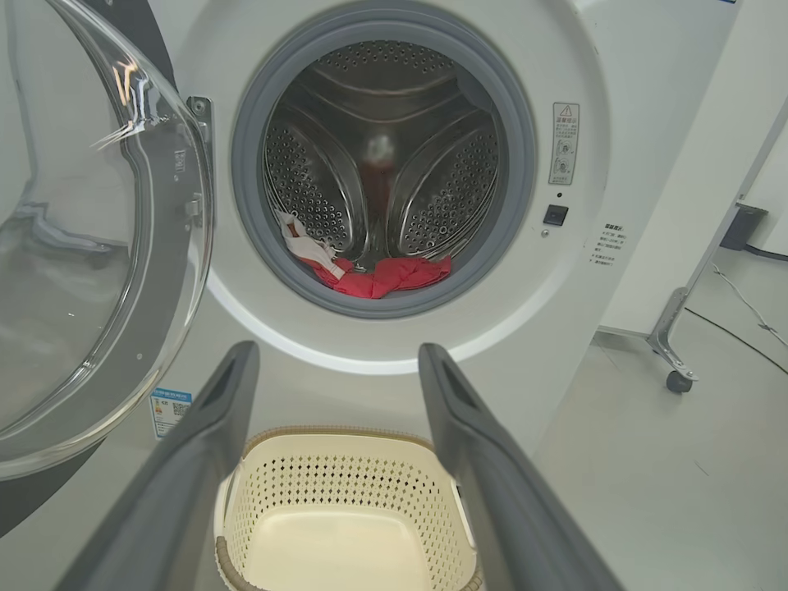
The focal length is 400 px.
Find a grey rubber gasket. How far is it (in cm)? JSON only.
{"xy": [365, 21], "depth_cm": 32.7}
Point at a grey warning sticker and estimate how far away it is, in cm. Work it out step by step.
Position in the image: (565, 109)
Opposite edges: (562, 184), (567, 103)
Apparent span = √((567 - 562)² + (184 - 103)²) = 81 px
Real span ≈ 7.3 cm
Depth = focal length × real span / apparent span = 400 × 7.3 / 81 = 36.0 cm
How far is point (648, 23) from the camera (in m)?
0.301
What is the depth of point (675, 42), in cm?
30.3
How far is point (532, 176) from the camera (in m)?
0.393
